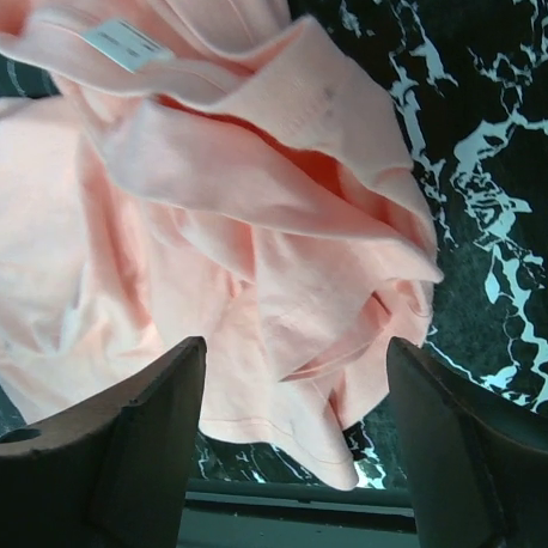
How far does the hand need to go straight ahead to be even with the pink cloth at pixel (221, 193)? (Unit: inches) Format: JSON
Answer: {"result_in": 2.1}
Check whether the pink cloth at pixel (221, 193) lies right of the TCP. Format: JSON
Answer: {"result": false}
